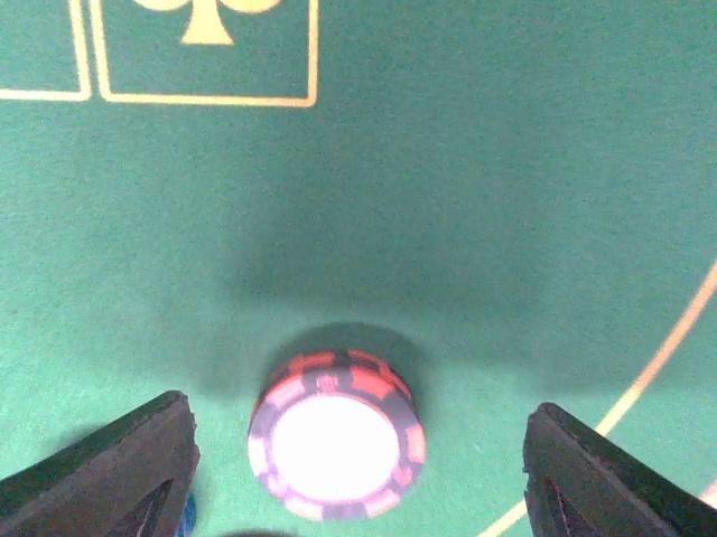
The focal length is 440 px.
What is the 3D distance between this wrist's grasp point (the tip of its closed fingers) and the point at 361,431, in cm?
0.2

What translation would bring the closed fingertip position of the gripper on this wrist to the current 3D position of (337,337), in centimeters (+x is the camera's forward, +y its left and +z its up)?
(0.6, 0.6, 1.8)

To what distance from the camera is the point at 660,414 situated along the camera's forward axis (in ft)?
0.351

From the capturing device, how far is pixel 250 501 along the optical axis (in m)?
0.114

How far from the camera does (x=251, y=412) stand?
10.7cm

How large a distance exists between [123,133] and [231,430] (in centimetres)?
7.2

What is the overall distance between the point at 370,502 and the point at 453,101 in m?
0.090

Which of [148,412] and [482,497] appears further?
[482,497]

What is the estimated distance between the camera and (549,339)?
101 mm

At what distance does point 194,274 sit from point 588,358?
0.093m

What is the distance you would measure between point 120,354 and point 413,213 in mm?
76

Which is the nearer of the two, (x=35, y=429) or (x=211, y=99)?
(x=211, y=99)

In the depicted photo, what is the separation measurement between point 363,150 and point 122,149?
50 millimetres

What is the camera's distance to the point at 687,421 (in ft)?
0.352

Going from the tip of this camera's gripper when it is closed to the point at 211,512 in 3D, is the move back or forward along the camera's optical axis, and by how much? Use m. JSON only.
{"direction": "forward", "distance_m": 0.020}

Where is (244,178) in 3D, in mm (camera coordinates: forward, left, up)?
(92, 24, 19)

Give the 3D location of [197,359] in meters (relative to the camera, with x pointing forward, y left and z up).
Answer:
(0.103, 0.038, -0.022)

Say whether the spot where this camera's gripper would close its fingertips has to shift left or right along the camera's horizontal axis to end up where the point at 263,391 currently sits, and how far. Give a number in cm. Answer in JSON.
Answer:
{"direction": "left", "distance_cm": 2.3}

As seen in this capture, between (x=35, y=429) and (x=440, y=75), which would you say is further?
(x=35, y=429)

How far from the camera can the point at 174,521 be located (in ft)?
0.274

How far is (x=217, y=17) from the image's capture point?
8.3 centimetres

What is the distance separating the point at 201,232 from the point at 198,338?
25 mm

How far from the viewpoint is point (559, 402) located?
4.17 inches

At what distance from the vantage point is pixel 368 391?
0.308 feet

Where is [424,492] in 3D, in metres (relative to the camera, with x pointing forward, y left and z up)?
(0.113, -0.017, -0.059)
